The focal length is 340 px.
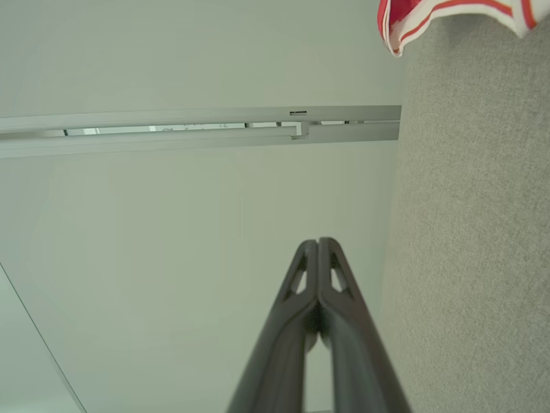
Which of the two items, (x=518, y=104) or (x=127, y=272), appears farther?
(x=127, y=272)

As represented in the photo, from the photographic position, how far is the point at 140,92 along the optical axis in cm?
72.2

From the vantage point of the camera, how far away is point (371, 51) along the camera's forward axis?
0.660 meters

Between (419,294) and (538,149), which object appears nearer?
(538,149)

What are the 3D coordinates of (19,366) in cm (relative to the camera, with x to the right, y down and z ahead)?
(-76.4, 47.8, 104.5)

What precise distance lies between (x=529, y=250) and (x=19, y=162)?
3.024 ft

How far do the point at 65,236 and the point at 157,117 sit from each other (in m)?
0.382

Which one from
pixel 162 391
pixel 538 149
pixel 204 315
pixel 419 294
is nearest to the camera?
pixel 538 149

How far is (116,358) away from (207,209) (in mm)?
582

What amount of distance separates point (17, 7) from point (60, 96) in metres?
0.164

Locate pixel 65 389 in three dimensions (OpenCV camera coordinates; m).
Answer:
(-0.655, 0.574, 1.086)

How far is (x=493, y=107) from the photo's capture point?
20.3cm

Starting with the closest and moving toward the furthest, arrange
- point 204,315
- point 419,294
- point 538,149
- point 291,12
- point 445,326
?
point 538,149 < point 445,326 < point 419,294 < point 291,12 < point 204,315

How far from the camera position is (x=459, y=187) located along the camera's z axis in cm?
24.5

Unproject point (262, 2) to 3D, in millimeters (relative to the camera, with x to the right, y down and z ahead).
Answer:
(-21, -374, 640)

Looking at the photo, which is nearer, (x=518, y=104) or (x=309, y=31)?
(x=518, y=104)

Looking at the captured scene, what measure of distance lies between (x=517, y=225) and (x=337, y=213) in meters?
0.623

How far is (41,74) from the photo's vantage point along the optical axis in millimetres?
709

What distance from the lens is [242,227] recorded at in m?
0.829

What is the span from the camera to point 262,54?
678mm

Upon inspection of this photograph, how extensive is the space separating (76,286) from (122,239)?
0.659 ft

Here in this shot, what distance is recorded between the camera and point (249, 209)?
2.655ft

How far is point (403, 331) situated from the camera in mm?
390
